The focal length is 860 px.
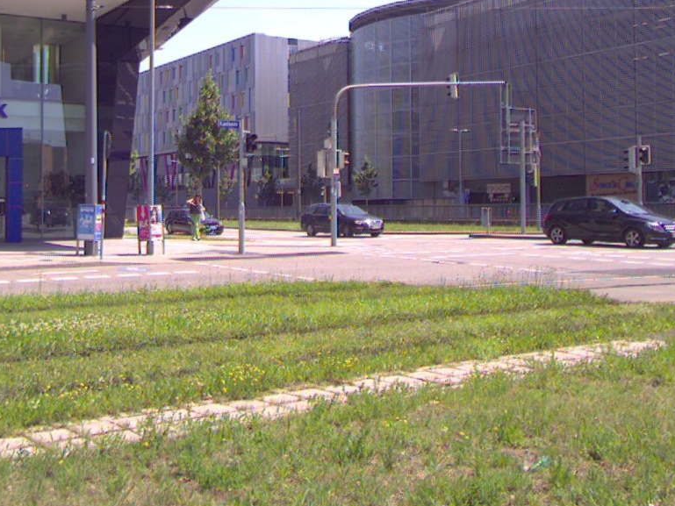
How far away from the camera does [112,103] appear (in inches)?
1214

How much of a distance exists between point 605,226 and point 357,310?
2025cm

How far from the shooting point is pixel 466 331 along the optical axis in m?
9.41

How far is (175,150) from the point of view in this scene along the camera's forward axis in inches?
1407

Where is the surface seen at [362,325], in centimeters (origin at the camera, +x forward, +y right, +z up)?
(970, 24, -75)

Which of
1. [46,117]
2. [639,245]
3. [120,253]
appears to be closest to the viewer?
[120,253]

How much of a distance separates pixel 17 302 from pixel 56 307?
0.78m

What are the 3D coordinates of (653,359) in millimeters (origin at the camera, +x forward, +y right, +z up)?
(7624, 2513, -814)

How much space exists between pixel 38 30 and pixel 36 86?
7.03ft

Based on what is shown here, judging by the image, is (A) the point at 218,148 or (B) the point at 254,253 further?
(A) the point at 218,148

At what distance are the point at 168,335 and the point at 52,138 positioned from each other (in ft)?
101

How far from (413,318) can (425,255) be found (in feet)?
38.1

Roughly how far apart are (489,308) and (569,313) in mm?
938

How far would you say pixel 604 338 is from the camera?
905cm

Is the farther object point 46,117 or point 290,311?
point 46,117

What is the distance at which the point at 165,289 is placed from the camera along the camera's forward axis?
13.0 m

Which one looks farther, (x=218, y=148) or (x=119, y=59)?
(x=218, y=148)

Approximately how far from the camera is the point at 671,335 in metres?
9.14

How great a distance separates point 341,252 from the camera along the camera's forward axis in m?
22.2

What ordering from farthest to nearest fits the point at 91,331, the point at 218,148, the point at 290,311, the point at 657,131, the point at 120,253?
the point at 657,131 → the point at 218,148 → the point at 120,253 → the point at 290,311 → the point at 91,331

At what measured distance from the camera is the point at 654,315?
1051 cm

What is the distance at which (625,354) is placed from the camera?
8.05 metres

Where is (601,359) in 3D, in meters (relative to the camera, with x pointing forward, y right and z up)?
(7.60, 2.10, -0.82)
